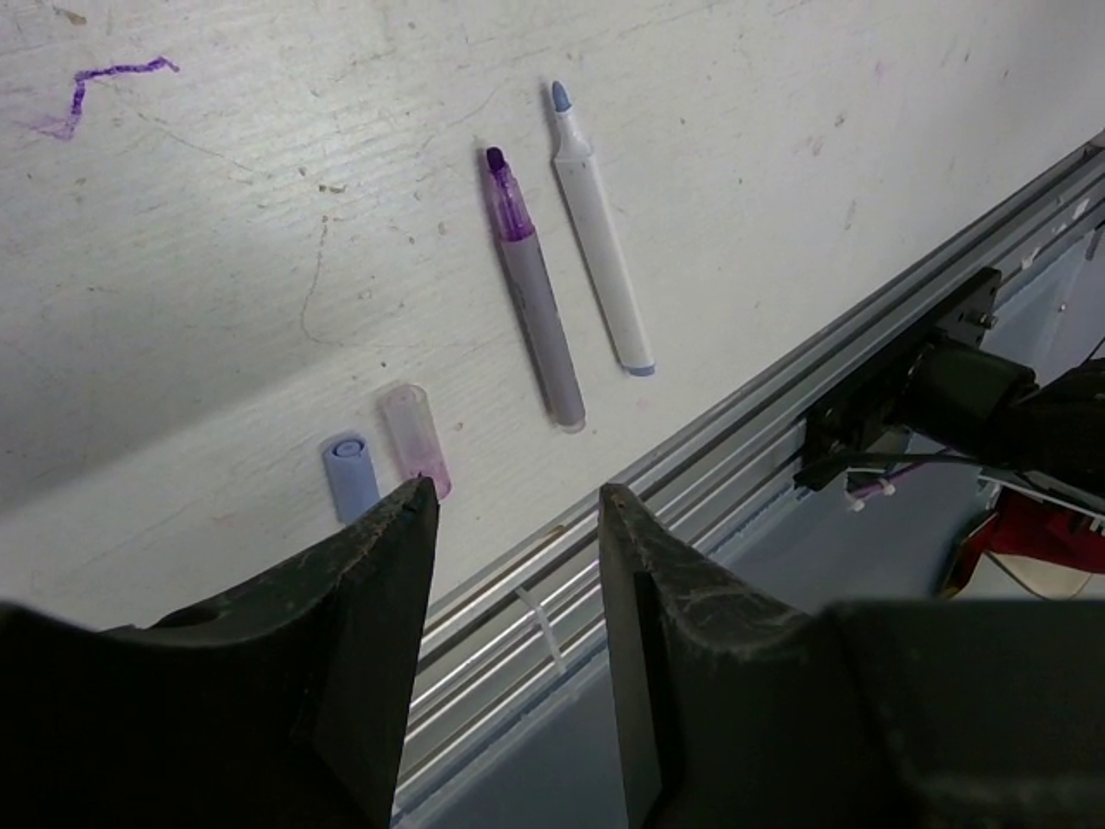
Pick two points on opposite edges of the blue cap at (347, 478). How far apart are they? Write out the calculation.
Actual span ≈ 1.3 cm
Endpoints: (330, 483), (374, 472)
Span in the image = √((374 - 330)² + (483 - 472)²) = 45 px
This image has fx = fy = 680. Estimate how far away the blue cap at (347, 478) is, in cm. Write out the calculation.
Depth = focal length · actual span / span in the image = 680 · 1.3 / 45 = 19.6 cm
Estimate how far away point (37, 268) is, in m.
0.134
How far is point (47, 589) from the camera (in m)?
0.164
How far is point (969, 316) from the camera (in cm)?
45.5
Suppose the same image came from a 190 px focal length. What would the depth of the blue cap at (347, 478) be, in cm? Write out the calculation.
Depth = focal length · actual span / span in the image = 190 · 1.3 / 45 = 5.5 cm
